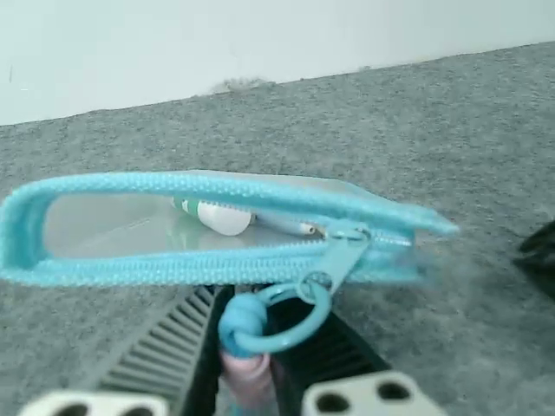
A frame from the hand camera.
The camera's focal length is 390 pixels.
Behind the spot at pixel column 199, row 302, at a greater camera distance, sits the spot at pixel column 511, row 77, by 319mm.
Behind the spot at pixel column 266, row 357, at a greater camera distance, sits the spot at pixel column 355, row 153, by 242mm.
Behind the spot at pixel column 197, row 399, at a greater camera distance, sits the spot at pixel column 332, row 166, by 249mm.
The range from the camera to the spot at pixel column 311, row 319 is 92mm.
Measured point to point, the spot at pixel column 197, row 399 and the spot at pixel column 311, row 319 are 30mm apart.
distance from the spot at pixel column 266, row 357 to the spot at pixel column 332, row 166 is roughly 246mm
